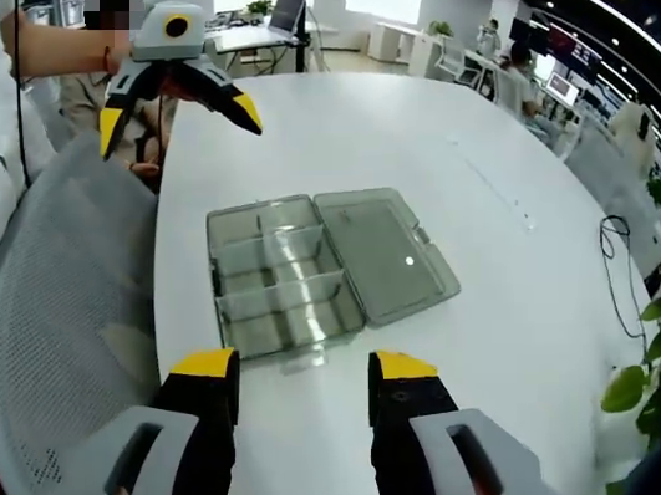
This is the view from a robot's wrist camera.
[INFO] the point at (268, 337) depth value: 23.1 cm
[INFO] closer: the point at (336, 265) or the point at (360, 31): the point at (336, 265)
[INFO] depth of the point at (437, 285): 26.2 cm
